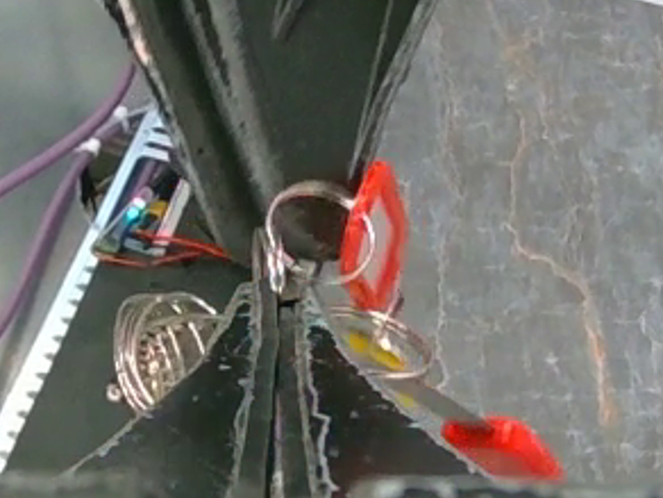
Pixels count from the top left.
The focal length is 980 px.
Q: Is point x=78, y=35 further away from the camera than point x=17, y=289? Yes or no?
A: Yes
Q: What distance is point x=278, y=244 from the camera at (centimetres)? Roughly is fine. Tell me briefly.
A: About 16 cm.
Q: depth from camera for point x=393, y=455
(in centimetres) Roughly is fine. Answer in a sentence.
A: The camera is 8 cm from point x=393, y=455.
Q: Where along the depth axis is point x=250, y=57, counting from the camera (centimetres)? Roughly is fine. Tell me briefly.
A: Around 15 cm.
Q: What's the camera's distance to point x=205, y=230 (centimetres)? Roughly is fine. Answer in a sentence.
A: It's 54 cm away.
